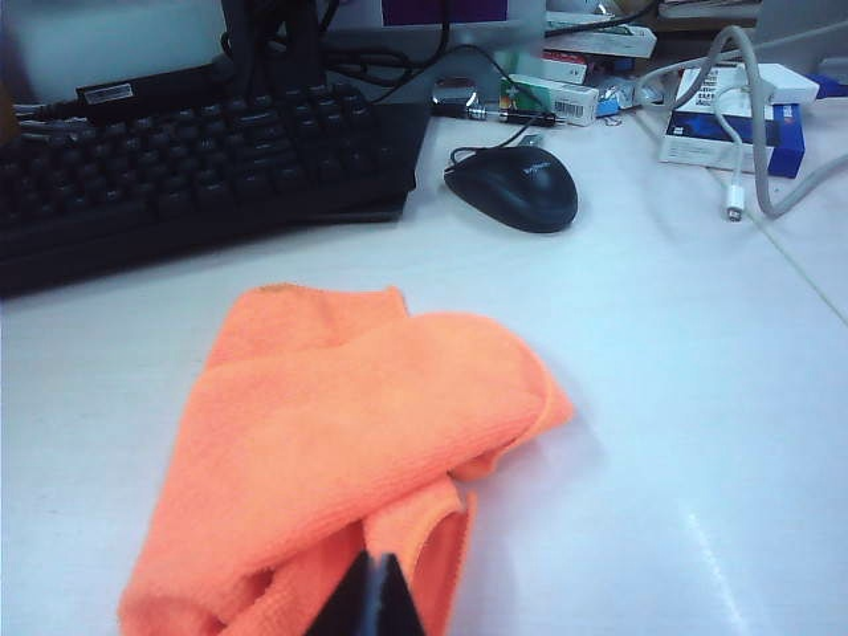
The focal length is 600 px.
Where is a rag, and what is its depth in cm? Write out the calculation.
Location: (359, 439)
Opposite edges: (177, 434), (470, 532)
Size in pixels = √((470 − 177)² + (532 − 434)²) = 309 px
Physical size ≈ 12.1 cm
Depth = focal length × physical size ÷ size in pixels = 600 × 12.1 ÷ 309 = 23.5 cm
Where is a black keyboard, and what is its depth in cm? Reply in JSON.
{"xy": [187, 159], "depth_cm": 40.4}
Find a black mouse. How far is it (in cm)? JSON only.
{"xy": [516, 186], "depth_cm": 39.2}
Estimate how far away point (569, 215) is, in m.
0.392
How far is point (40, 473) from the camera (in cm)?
26.2
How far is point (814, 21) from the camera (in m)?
0.552
